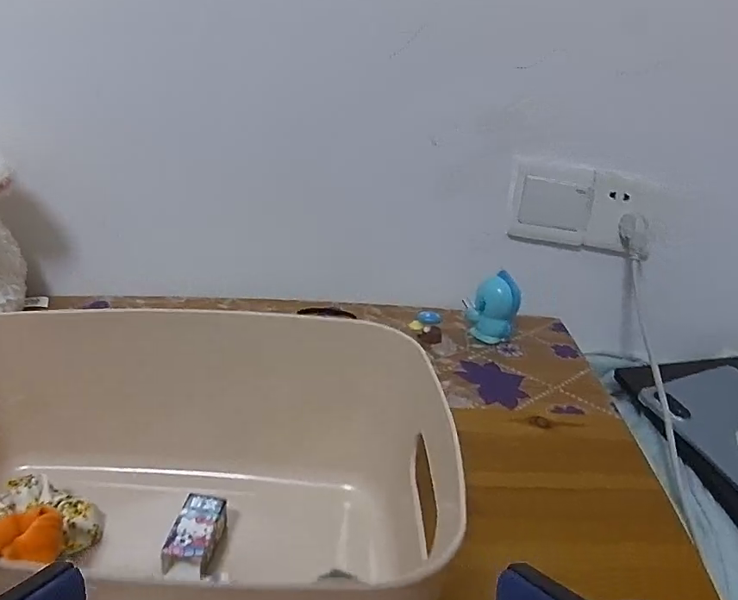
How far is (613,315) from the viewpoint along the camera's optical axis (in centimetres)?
72.4

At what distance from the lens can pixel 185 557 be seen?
1.026 ft

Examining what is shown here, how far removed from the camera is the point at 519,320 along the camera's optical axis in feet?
2.282

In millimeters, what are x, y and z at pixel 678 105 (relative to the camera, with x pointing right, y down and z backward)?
(335, -223, -622)

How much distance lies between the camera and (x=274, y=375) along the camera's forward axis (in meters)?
0.381

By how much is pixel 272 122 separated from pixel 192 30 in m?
0.123

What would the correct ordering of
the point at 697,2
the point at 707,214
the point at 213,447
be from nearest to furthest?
the point at 213,447, the point at 697,2, the point at 707,214

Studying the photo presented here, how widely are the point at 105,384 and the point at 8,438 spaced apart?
85mm

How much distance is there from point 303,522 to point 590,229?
1.525 feet

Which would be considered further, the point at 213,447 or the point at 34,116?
the point at 34,116

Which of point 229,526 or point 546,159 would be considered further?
point 546,159

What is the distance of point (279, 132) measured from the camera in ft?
2.029

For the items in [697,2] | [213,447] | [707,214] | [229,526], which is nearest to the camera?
[229,526]

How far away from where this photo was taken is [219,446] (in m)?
0.393

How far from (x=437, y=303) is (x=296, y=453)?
34.3 cm

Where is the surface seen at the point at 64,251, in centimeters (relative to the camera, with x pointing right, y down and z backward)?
(-32.9, -6.3, -64.7)

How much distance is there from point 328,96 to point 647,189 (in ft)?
1.162

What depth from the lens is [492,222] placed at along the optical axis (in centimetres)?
67.1

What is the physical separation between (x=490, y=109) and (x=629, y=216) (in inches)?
7.55

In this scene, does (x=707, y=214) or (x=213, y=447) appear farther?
(x=707, y=214)

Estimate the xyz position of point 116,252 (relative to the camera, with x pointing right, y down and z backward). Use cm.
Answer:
(-26.8, -5.8, -65.4)

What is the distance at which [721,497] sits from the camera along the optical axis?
52.4 cm

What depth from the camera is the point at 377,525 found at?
369mm
